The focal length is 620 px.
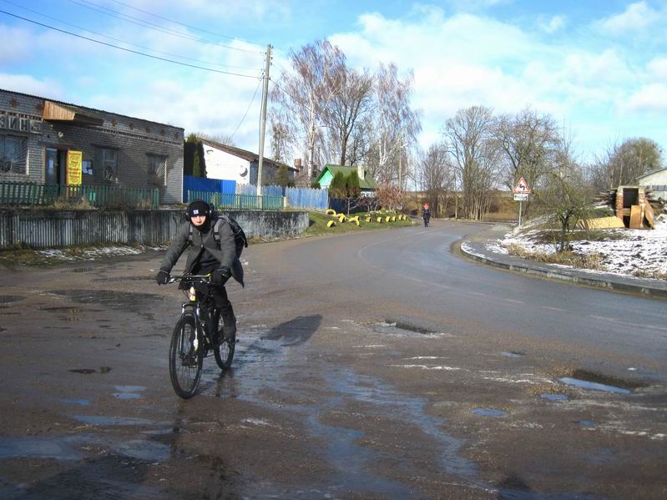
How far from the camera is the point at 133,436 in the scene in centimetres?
445

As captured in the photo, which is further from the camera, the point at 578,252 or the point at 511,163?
the point at 511,163

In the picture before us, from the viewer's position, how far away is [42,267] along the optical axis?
49.5 ft

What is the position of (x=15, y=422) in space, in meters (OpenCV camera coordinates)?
(-2.37, 1.29, 4.60)

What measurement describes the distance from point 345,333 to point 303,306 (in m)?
2.14

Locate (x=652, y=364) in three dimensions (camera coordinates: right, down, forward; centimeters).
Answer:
(363, 130, 701)

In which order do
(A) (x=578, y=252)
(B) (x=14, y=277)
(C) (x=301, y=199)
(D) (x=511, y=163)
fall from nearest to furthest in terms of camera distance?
(B) (x=14, y=277) → (A) (x=578, y=252) → (C) (x=301, y=199) → (D) (x=511, y=163)

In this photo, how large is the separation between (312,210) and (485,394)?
41225 millimetres

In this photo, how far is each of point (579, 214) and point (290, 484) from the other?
19.0 m

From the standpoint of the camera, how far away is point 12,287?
38.1 ft

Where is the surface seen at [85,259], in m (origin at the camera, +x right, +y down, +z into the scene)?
(-6.90, 0.26, 17.15)

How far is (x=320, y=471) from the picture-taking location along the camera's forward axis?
13.0 feet

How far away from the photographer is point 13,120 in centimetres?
2521

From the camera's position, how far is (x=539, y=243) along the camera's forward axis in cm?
2456

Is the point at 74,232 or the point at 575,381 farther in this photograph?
the point at 74,232

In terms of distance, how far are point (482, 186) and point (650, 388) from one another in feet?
248

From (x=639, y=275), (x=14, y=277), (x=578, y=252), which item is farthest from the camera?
(x=578, y=252)

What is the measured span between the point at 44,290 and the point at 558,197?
54.2ft

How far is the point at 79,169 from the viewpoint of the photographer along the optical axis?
27117 millimetres

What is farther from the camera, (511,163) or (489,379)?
(511,163)

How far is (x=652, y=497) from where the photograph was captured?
3.66m

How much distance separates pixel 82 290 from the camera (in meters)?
11.5

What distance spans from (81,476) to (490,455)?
2.68 meters
